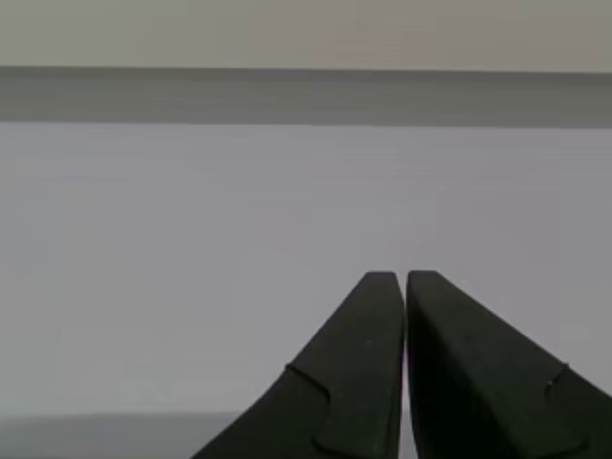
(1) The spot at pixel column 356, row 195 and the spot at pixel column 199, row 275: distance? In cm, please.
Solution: About 12 centimeters.
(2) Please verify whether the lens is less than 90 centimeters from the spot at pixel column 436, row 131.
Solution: Yes.
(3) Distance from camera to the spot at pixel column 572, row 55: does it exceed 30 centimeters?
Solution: Yes.
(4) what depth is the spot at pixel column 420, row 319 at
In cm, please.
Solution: 9 centimeters, roughly.
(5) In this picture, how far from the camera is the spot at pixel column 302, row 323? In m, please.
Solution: Maybe 0.56 meters.
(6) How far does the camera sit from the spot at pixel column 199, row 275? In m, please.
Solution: That's 0.54 meters.
